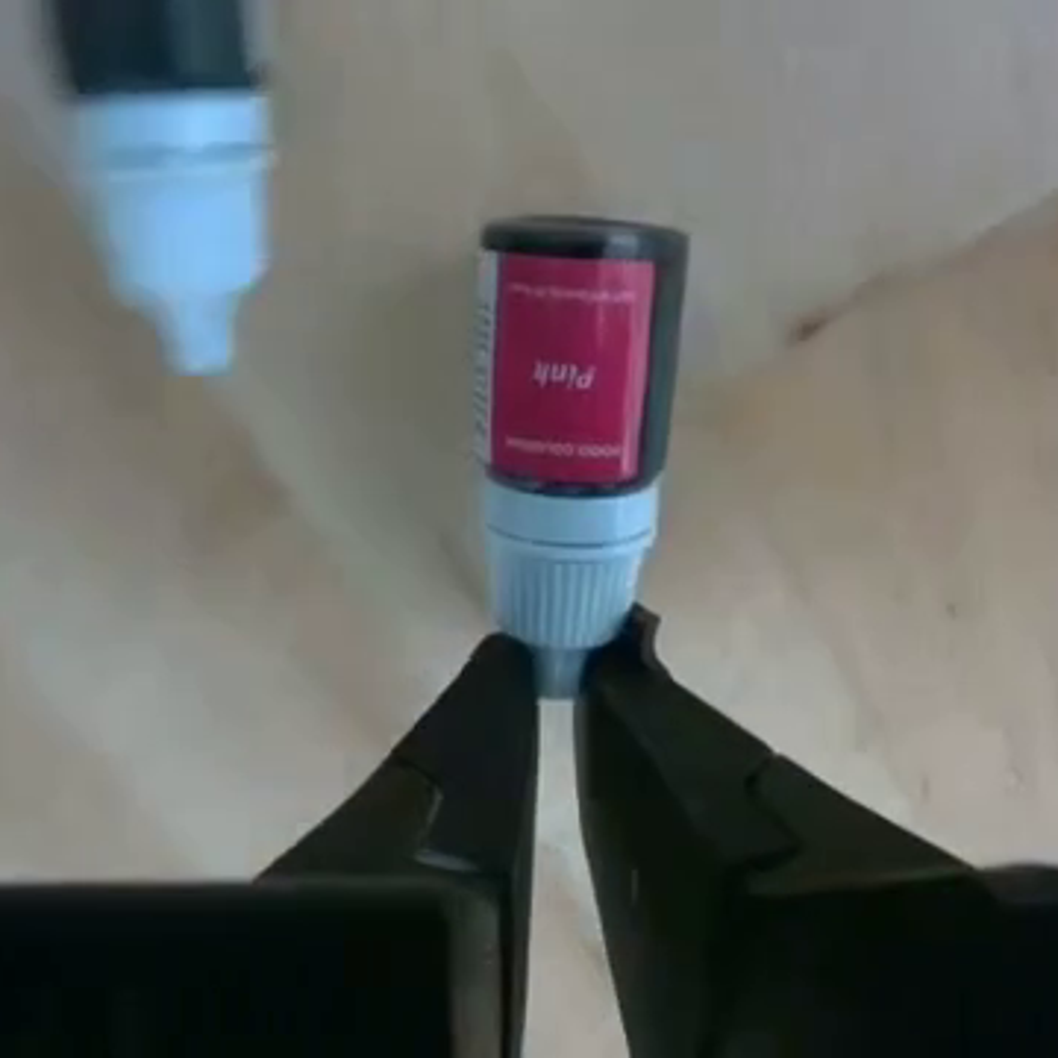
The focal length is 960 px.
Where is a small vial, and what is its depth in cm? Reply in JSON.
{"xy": [580, 274], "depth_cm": 7.9}
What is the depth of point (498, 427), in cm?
8.7
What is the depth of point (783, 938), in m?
0.06
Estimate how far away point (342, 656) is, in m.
0.12
